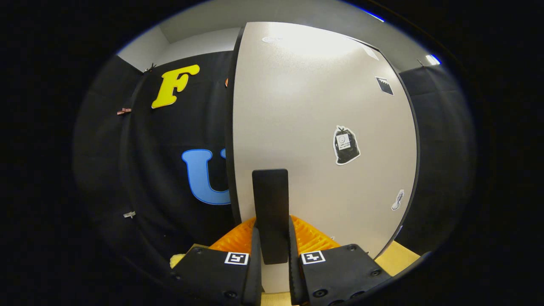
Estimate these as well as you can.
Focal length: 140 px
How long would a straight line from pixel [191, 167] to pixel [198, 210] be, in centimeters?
Approx. 23.5 cm.
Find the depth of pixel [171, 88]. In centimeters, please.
Approx. 47.2 cm.
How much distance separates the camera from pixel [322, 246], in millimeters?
Approx. 81 mm.
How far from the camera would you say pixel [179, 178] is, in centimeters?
Approx. 51.3 cm.
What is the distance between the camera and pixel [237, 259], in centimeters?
Approx. 6.1 cm.
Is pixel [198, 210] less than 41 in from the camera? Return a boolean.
True
